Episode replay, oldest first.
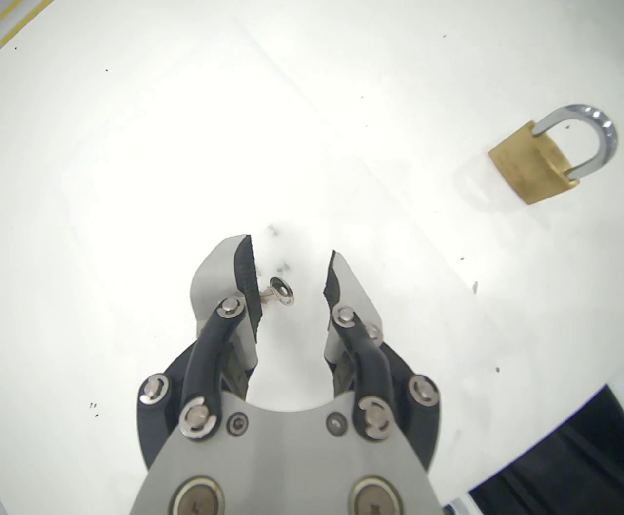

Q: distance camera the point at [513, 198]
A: The camera depth at the point at [513, 198] is 5.8in.
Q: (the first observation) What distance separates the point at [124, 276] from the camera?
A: Looking through the camera, the point at [124, 276] is about 6.5in away.
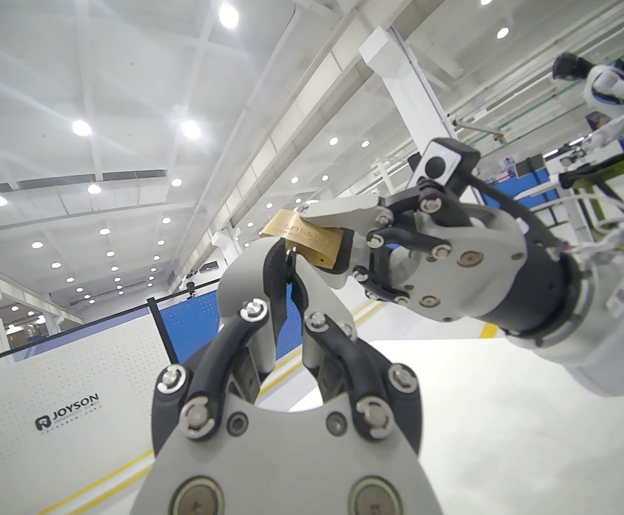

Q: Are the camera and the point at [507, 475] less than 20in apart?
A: Yes.
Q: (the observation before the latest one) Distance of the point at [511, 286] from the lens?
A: The depth of the point at [511, 286] is 5.6in.
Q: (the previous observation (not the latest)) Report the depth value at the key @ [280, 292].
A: The key @ [280, 292] appears at a camera distance of 5.8in.
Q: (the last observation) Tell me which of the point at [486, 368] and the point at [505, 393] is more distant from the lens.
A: Of the point at [486, 368] and the point at [505, 393], the one with the larger depth is the point at [486, 368].
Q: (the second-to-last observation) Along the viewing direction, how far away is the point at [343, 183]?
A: Seen from the camera, the point at [343, 183] lies at a depth of 6.1in.
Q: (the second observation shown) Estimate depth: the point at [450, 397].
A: The distance from the camera to the point at [450, 397] is 14.9in.
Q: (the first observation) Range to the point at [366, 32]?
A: The point at [366, 32] sits 6.5in from the camera.
